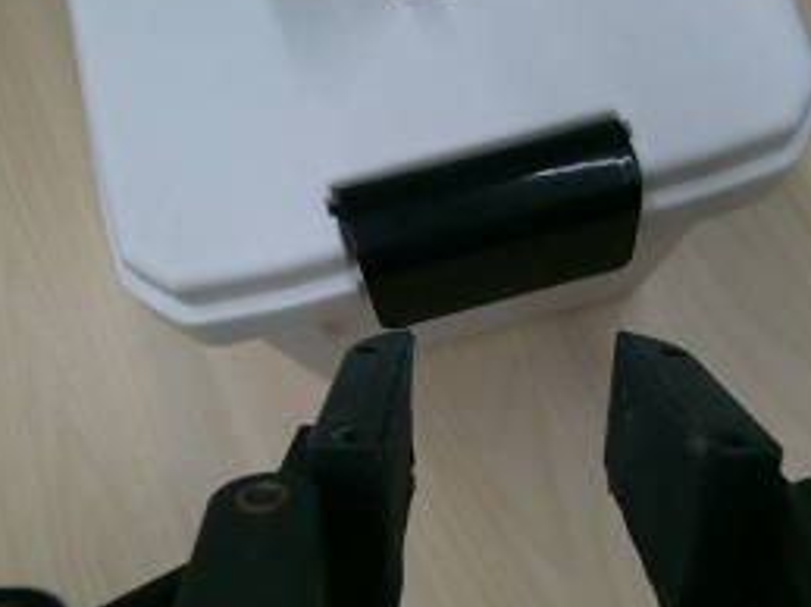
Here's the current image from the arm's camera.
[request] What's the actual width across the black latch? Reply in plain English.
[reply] For the black latch, the width is 0.037 m.
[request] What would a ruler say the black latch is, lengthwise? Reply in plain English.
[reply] The physical length of the black latch comes to roughly 0.066 m.
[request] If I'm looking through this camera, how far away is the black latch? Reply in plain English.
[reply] In camera coordinates, the black latch has a depth of 0.155 m.
